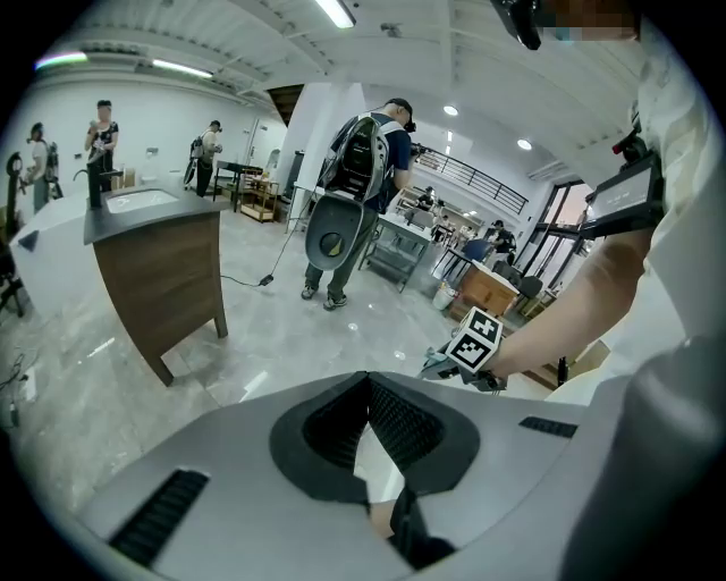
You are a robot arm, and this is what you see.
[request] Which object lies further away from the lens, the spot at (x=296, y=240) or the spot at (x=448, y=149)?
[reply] spot at (x=448, y=149)
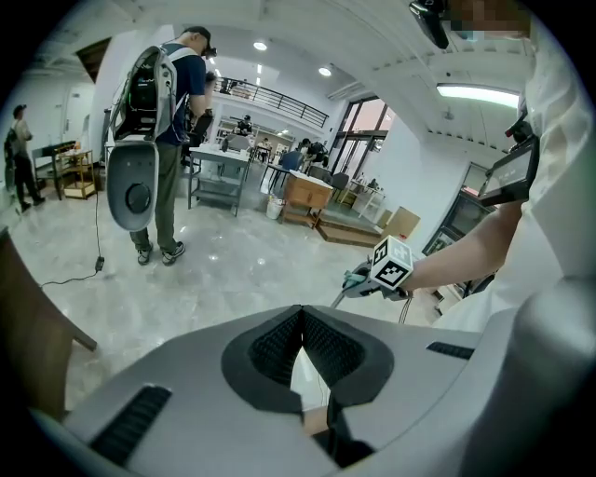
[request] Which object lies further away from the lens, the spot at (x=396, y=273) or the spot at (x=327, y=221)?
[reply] spot at (x=327, y=221)
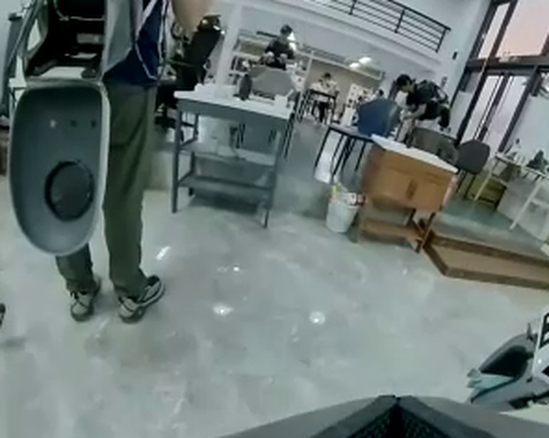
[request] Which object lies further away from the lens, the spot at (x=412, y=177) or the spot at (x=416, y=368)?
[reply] spot at (x=412, y=177)
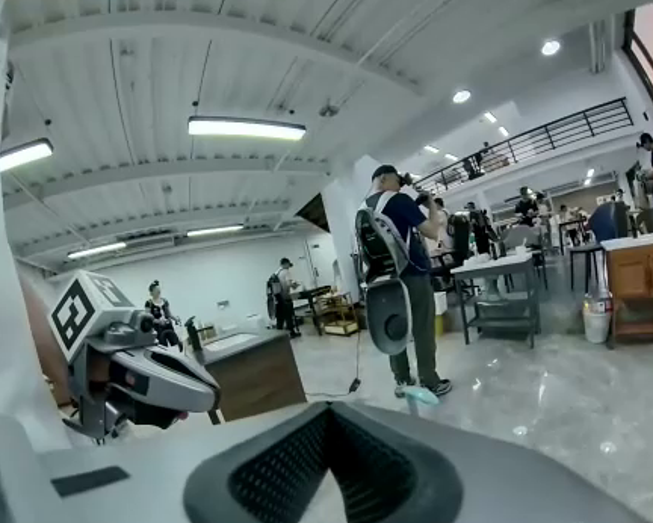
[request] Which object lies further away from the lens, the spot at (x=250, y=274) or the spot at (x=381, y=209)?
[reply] spot at (x=250, y=274)
